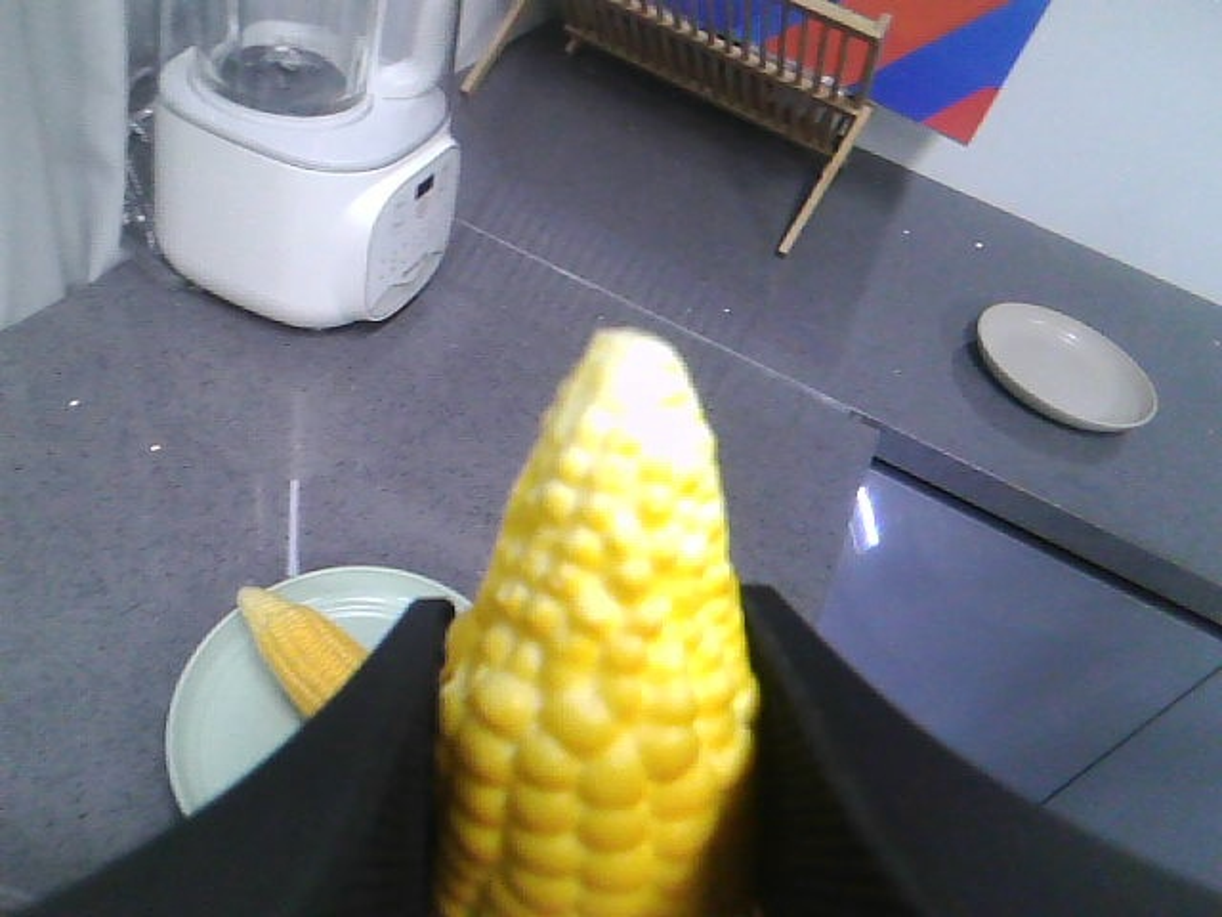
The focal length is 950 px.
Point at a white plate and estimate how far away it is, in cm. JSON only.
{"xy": [1051, 358], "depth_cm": 106.7}
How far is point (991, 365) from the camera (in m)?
1.001
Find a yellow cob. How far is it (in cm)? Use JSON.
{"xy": [600, 696], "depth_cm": 9.2}
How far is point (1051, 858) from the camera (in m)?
0.066
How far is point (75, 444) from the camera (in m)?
0.655
